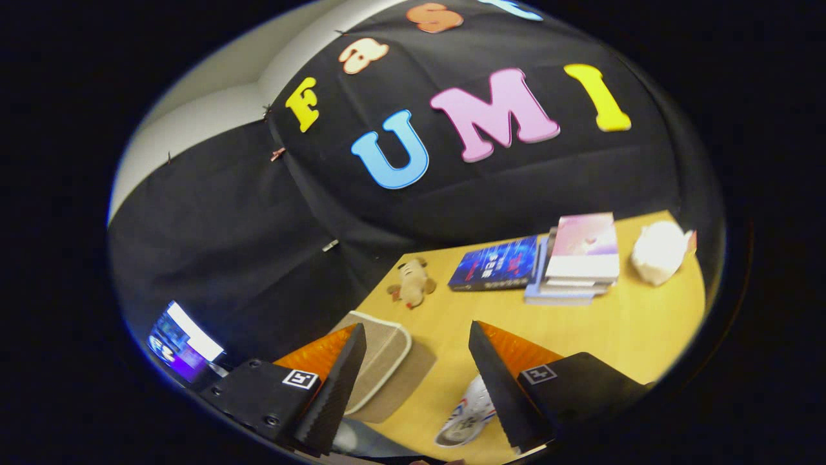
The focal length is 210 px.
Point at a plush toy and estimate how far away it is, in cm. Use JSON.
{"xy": [417, 285], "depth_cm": 70.4}
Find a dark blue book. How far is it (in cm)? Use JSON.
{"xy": [494, 267], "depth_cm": 57.9}
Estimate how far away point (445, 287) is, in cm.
69.8
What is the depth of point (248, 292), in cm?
80.3
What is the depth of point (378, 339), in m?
0.36
